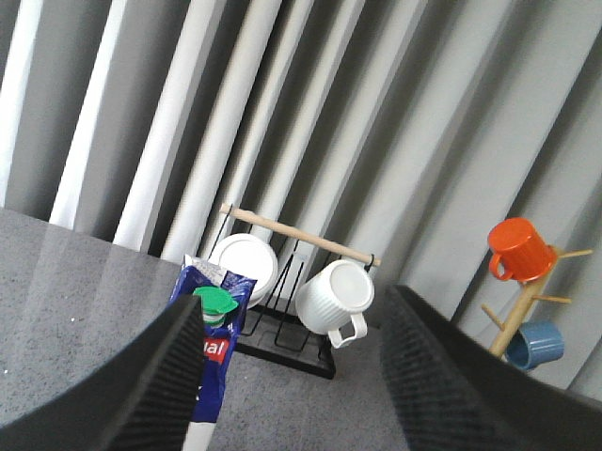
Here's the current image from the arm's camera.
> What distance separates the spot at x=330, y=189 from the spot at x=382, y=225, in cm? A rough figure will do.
12 cm.
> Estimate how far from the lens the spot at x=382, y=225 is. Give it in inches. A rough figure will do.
33 in.
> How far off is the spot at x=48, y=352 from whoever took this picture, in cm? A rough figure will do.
50 cm.
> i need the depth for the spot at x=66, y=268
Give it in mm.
664 mm.
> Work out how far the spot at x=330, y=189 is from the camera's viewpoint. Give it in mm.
806 mm.
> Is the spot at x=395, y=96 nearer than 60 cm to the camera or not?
No.
